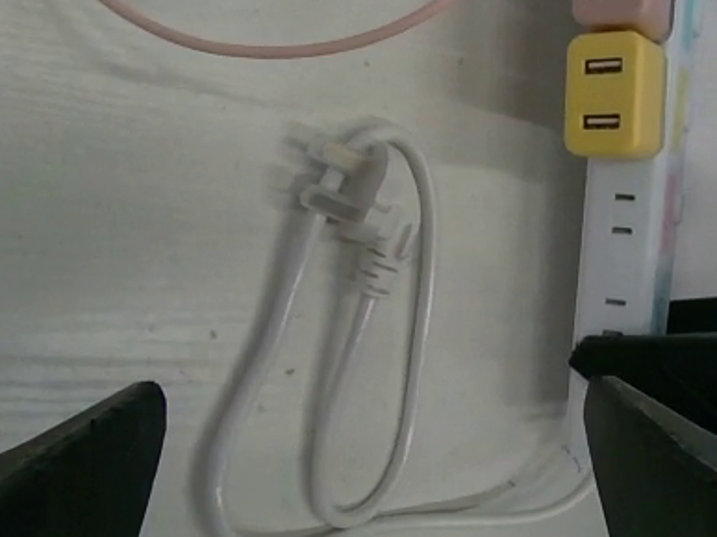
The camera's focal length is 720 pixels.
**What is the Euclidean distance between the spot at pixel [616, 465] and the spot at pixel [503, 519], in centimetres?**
22.1 cm.

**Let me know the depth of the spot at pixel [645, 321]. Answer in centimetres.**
27.6 cm.

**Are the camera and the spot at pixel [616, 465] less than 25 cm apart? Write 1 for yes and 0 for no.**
1

